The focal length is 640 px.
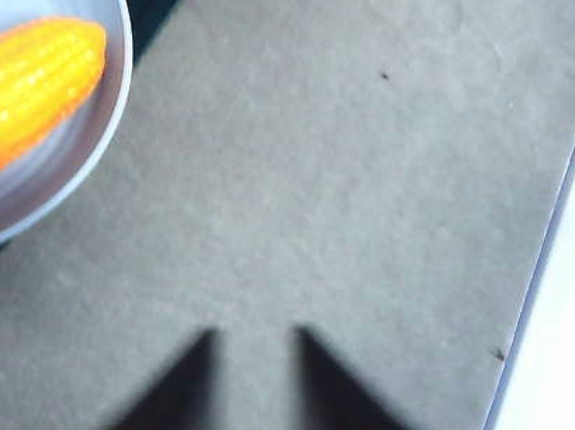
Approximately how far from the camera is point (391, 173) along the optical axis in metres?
0.352

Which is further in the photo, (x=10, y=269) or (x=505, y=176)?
(x=505, y=176)

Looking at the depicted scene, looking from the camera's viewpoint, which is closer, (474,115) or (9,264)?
(9,264)

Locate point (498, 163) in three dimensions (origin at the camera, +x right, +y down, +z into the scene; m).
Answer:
(0.123, -0.030, 0.379)

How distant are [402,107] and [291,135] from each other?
7.3 centimetres

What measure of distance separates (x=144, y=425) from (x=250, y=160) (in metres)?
0.245

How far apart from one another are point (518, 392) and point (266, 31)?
23.3 cm

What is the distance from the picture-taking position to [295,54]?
34.9cm

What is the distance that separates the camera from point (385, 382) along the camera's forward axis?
0.321 m

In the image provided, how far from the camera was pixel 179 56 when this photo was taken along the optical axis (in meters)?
0.323

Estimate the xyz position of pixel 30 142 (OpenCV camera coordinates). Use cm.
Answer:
(-10.3, -2.9, 25.0)

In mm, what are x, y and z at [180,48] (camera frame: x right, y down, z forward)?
(-55, -86, 324)

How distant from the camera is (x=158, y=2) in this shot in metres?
0.320

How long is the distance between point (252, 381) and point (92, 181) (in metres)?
0.118

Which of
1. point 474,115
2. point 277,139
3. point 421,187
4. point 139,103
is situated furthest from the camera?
point 474,115

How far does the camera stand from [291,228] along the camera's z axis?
323mm

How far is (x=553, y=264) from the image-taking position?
370mm

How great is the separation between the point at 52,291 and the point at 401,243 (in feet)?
0.582

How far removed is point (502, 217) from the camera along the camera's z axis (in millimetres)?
371

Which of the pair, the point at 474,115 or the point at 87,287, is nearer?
the point at 87,287

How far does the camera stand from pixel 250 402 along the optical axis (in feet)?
0.970

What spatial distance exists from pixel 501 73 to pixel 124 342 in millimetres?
274

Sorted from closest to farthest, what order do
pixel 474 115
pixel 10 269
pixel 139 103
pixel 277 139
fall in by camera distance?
pixel 10 269 → pixel 139 103 → pixel 277 139 → pixel 474 115
